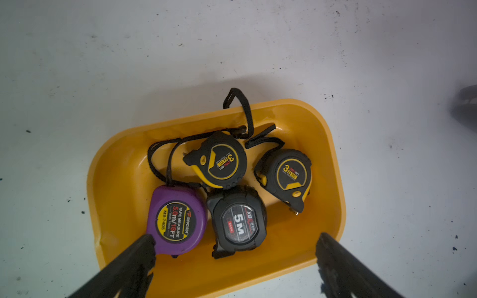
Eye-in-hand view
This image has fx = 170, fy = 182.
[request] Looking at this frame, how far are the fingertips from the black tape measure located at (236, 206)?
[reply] About 9.3 cm
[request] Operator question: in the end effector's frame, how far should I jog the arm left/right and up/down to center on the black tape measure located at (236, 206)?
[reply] Right 0.1 cm / down 5.2 cm
